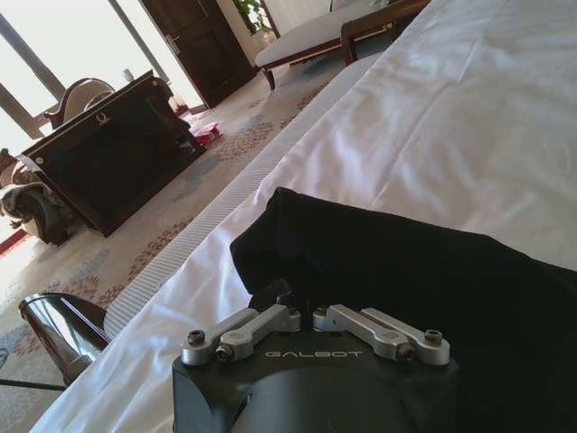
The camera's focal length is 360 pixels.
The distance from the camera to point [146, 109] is 3.15 meters.
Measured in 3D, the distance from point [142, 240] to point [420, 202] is 2.29 meters.
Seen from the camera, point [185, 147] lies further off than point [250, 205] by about 2.79 meters.
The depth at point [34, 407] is 1.56 meters.
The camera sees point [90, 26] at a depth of 4.35 meters.
